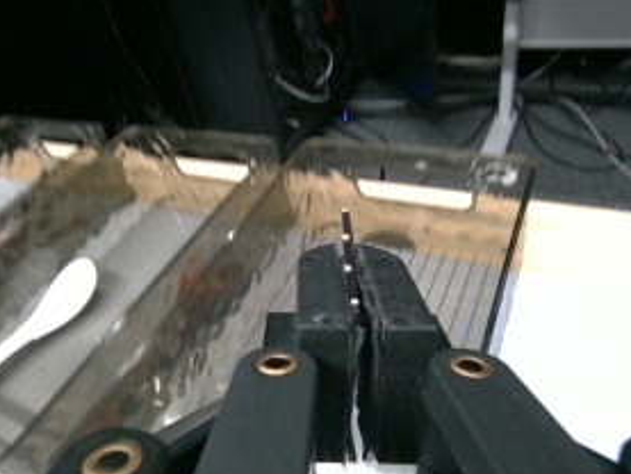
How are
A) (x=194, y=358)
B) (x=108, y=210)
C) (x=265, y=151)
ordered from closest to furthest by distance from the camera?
(x=194, y=358) → (x=265, y=151) → (x=108, y=210)

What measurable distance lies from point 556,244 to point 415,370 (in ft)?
1.04

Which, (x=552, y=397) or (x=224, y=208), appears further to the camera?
(x=224, y=208)

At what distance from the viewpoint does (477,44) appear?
6.081ft

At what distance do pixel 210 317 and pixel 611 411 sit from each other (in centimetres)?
21.9

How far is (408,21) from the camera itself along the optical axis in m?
1.43

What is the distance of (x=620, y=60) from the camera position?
1.66 m

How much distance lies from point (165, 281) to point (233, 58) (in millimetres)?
1256

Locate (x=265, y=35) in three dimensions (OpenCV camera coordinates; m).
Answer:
(-0.147, -0.586, 1.449)

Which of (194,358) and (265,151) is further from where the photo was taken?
(265,151)

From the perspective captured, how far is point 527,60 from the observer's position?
5.690 ft

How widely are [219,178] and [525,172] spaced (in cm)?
24.0

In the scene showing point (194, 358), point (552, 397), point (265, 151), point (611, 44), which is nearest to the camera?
point (552, 397)

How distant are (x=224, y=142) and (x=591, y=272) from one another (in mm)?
276

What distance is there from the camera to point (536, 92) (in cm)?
168.2

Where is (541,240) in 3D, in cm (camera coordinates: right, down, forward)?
(15.9, 0.3, 35.7)

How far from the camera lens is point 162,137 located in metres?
0.42

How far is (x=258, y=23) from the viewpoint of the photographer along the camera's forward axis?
1.39 m

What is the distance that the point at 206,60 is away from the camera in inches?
56.14

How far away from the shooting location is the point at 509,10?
1386mm

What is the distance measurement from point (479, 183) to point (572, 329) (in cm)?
10.1

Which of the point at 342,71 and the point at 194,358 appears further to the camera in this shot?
the point at 342,71

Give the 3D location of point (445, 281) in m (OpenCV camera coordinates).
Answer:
(0.086, 0.030, 0.332)
